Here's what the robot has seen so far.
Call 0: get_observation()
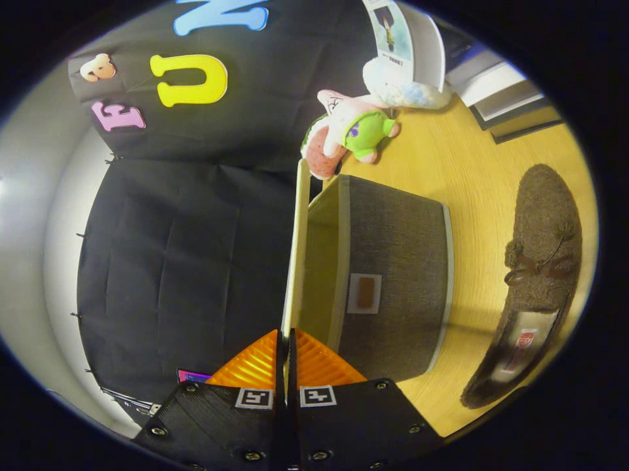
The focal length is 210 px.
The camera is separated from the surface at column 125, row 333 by 70 cm.
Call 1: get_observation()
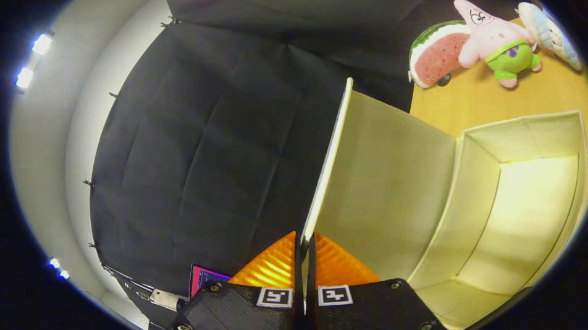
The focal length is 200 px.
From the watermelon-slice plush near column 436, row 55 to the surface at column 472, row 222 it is 46 cm.
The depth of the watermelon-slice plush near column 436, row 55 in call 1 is 35 cm.
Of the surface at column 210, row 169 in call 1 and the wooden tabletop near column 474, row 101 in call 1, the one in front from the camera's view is the wooden tabletop near column 474, row 101 in call 1.
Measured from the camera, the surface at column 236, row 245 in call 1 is 85 cm away.
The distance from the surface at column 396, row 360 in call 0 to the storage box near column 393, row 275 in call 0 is 11 cm.
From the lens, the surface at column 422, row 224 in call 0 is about 23 cm away.
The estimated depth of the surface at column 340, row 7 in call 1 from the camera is 49 cm.
